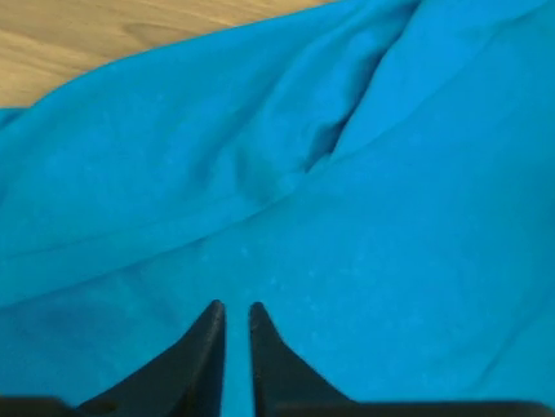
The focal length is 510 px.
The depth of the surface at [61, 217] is 7 inches.
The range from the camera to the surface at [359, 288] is 10 inches.
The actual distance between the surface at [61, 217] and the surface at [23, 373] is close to 2 inches.
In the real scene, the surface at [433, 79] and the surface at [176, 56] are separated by 6 inches, point to point.
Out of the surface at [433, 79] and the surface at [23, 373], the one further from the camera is the surface at [433, 79].
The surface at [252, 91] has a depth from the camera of 9 inches.
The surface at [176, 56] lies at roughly 9 inches from the camera.
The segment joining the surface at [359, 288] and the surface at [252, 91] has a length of 4 inches.
